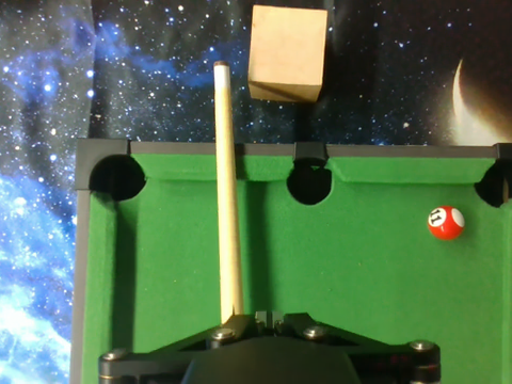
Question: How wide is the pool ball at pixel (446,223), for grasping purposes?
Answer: 25 millimetres

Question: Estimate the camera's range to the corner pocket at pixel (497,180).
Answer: 381 millimetres

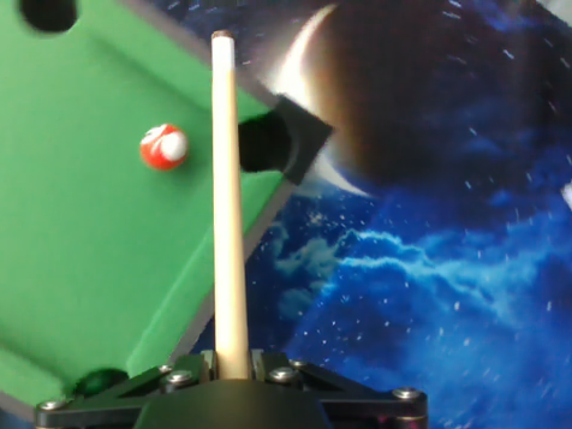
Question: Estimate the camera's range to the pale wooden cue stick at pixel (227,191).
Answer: 184 millimetres

